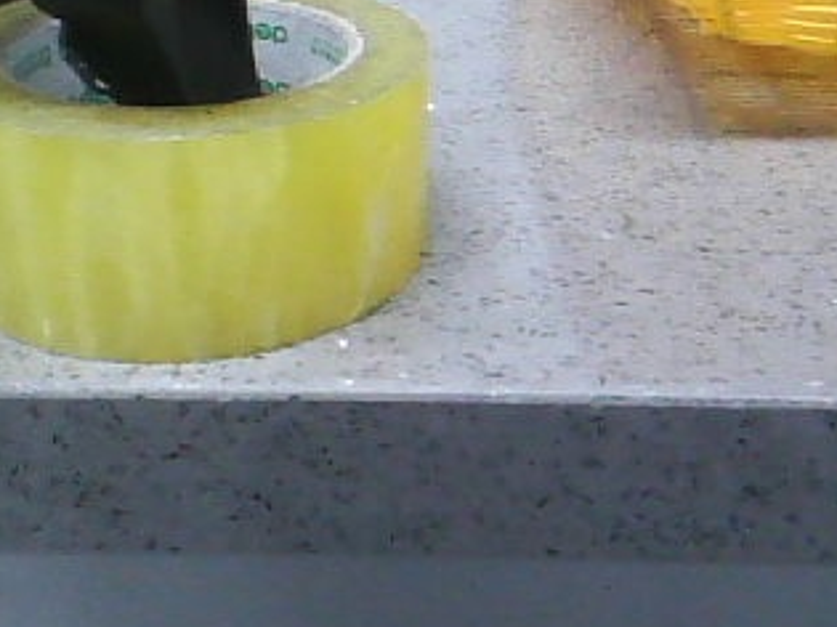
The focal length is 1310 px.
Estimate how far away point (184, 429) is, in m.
0.254
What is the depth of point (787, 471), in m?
0.255
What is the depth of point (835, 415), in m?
0.250
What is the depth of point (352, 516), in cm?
26.2
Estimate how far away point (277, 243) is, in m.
0.256
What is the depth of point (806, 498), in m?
0.258
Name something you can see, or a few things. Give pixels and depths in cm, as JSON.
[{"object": "yellow tape roll", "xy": [73, 219], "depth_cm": 24.8}]
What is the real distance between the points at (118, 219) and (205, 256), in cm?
1.8
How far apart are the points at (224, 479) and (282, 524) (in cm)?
1.5
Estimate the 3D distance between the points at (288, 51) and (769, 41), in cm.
13.8
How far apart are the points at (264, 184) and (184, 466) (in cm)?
5.8
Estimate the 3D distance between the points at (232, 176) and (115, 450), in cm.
5.9
